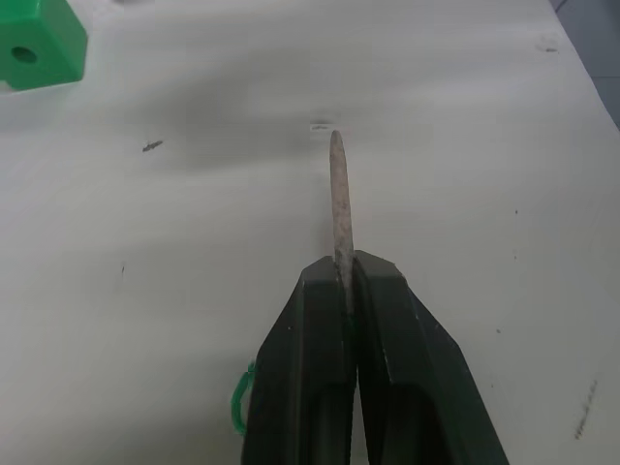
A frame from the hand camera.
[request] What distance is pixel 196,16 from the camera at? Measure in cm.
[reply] 17.1 cm
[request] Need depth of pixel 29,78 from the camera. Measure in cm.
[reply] 14.9 cm
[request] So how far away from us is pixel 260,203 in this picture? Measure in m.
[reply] 0.124 m
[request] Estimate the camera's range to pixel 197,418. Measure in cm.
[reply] 9.6 cm
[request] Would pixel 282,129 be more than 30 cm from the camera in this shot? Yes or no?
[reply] no
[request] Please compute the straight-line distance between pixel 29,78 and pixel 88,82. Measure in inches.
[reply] 0.8 in
